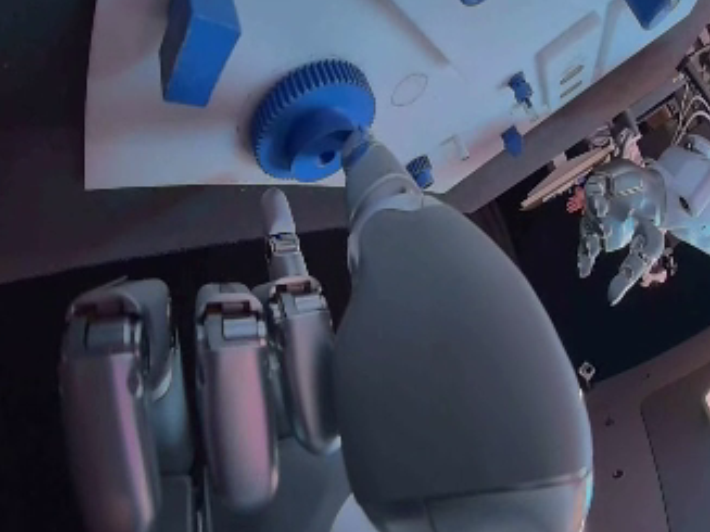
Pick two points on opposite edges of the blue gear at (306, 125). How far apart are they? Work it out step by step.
True span ≈ 5.4 cm
Edges: (273, 174), (350, 63)
Span in pixels = √((350 - 273)² + (174 - 63)²) = 135 px
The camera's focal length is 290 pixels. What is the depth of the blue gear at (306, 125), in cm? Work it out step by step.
Depth = focal length · true span / span in pixels = 290 · 5.4 / 135 = 11.6 cm
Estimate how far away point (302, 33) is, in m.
0.093
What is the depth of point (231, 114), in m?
0.111
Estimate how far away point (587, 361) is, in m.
2.181
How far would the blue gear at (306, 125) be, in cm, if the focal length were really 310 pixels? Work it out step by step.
Depth = focal length · true span / span in pixels = 310 · 5.4 / 135 = 12.4 cm
